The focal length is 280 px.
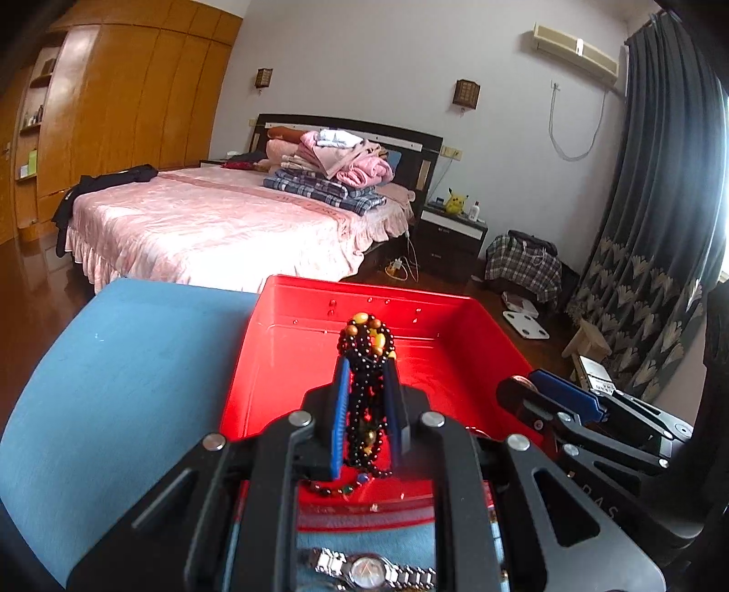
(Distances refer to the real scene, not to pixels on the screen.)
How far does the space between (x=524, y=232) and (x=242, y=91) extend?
131.66 inches

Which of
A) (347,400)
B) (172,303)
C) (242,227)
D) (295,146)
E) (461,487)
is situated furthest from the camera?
(295,146)

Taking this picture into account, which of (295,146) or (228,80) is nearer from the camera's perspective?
(295,146)

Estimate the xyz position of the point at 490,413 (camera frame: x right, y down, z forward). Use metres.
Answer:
(0.127, 0.117, 0.249)

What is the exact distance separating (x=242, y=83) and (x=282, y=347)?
3.544m

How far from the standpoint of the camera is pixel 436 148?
78.02 inches

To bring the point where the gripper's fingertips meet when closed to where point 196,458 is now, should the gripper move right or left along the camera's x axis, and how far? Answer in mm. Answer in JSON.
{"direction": "left", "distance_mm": 43}

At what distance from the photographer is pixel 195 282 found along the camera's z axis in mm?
511

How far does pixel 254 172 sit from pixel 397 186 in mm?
1104

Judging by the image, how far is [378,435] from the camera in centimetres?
10.4

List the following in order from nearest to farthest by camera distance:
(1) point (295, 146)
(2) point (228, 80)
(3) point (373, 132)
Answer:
(1) point (295, 146) < (3) point (373, 132) < (2) point (228, 80)

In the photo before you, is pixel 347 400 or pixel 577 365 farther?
pixel 577 365

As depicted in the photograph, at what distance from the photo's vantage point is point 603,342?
44.45 inches

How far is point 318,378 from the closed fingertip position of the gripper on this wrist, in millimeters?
143

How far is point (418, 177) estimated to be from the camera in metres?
2.098

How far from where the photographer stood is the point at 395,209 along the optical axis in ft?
5.751

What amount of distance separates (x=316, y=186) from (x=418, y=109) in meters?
1.412

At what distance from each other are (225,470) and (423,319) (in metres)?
0.298

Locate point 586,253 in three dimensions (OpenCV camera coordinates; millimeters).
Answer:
(1883, -387, 1835)

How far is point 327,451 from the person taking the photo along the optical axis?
0.065 meters

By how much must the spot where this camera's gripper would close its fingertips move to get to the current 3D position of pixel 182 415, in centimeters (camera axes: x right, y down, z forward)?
(-14.8, 6.0, 4.6)

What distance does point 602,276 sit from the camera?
1.396 metres

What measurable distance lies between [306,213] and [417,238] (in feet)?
3.658

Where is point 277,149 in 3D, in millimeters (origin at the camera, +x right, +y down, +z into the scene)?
(-543, -917, 1485)

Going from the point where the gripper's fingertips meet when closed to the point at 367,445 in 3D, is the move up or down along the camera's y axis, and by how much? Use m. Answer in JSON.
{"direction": "down", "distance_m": 0.023}

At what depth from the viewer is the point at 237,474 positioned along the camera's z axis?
2.28 inches

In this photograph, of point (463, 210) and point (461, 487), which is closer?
point (461, 487)
